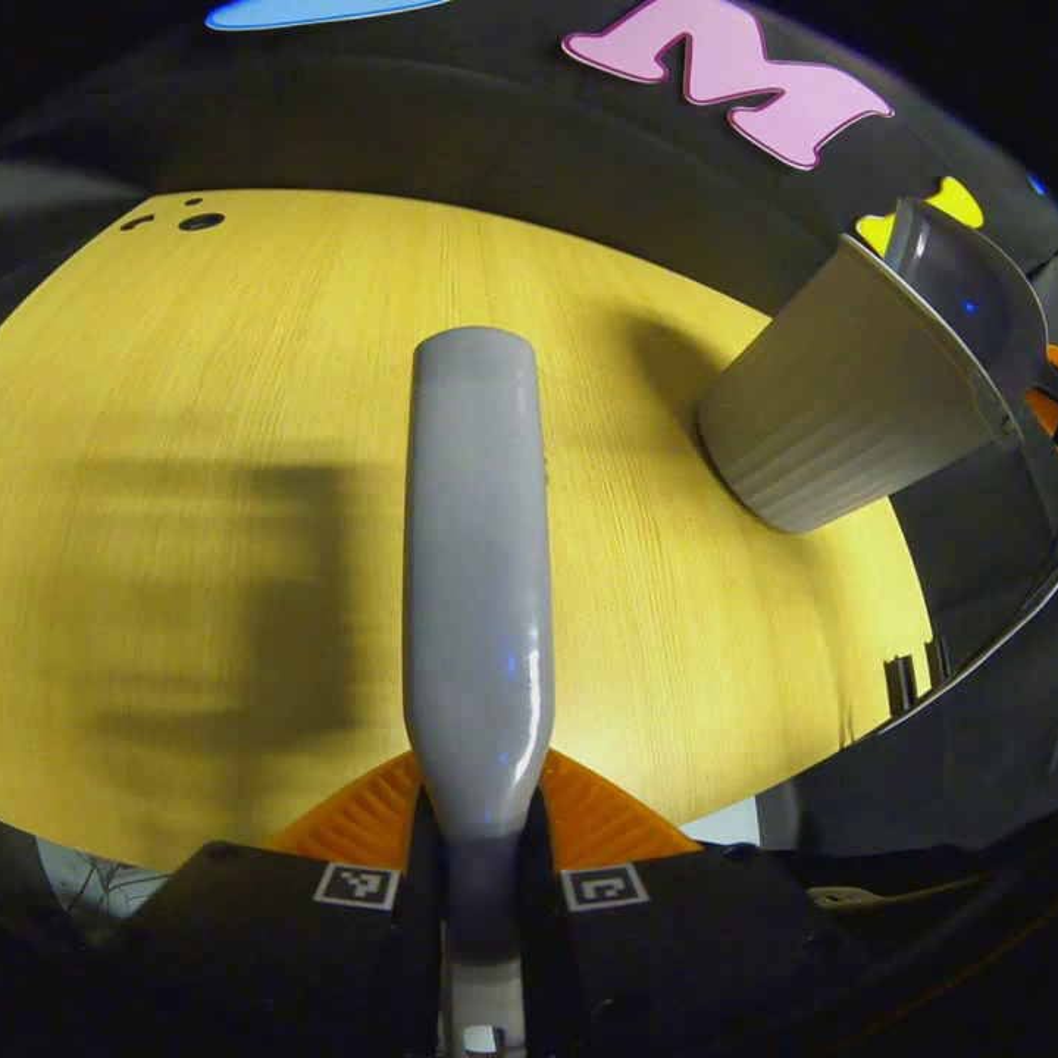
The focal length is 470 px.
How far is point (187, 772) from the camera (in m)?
0.156
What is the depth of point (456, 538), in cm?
10.2
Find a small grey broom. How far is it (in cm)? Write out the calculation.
Location: (478, 559)
Edge pixels: (404, 692), (553, 692)
Apparent span = 553 - 404 = 149 px
Real span ≈ 3.2 cm
Distance = focal length × real span / apparent span = 470 × 3.2 / 149 = 10.1 cm
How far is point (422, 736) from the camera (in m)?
0.091
